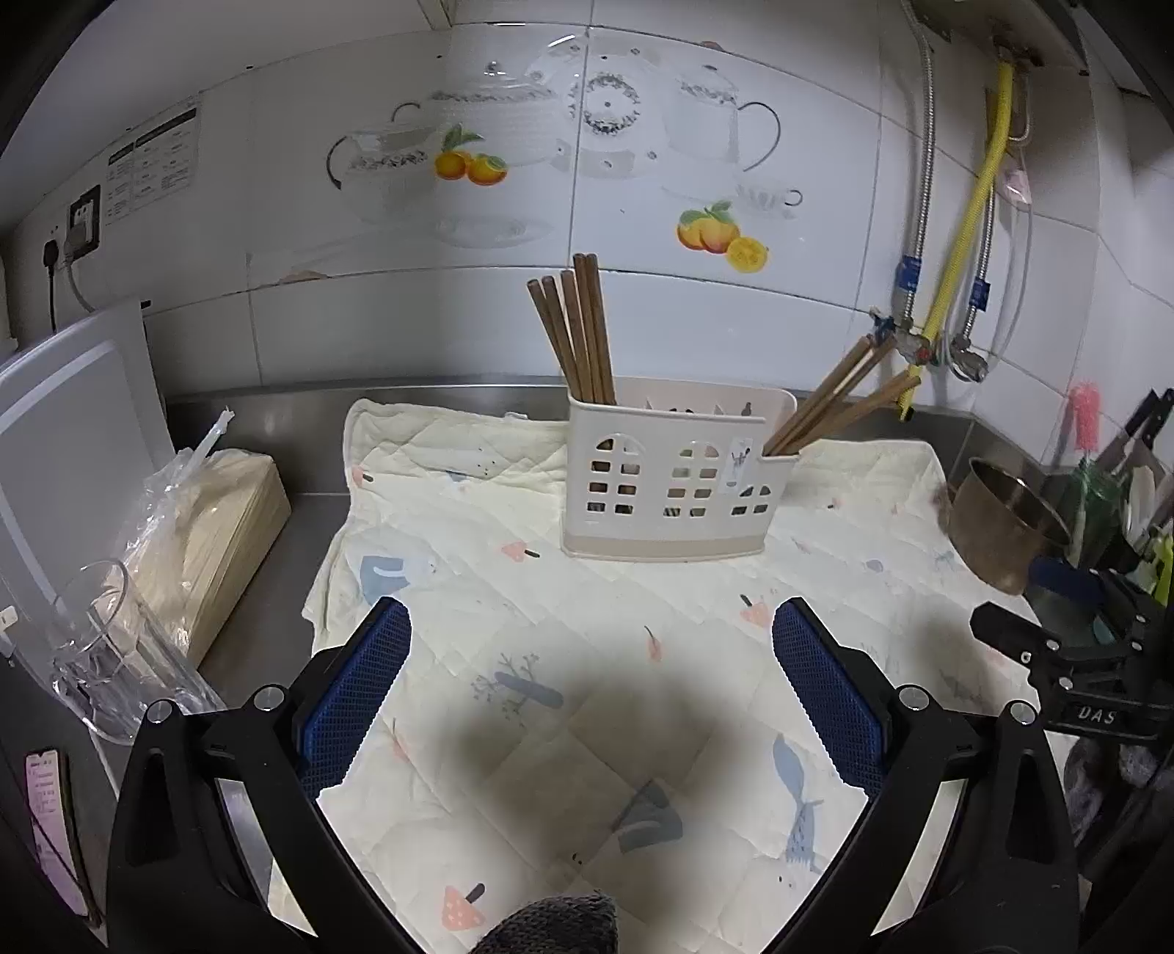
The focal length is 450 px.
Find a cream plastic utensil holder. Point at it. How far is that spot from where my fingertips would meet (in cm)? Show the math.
Where the fingertips would meet: at (590, 592), depth ≈ 13.1 cm
Cream plastic utensil holder: at (670, 475), depth ≈ 34.3 cm
Ahead = object depth - fingertip depth = 34.3 - 13.1 = 21.2 cm
Right of the fingertips ≈ 6.1 cm
Down from the fingertips ≈ -3.4 cm
Total distance = √(ahead² + right² + down²) = √(21.2² + 6.1² + (-3.4)²) = 22.3 cm
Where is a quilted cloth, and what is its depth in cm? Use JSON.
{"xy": [580, 726], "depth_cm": 24.9}
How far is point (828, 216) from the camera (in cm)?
37.5
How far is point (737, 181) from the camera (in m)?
0.35
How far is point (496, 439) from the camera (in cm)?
40.7
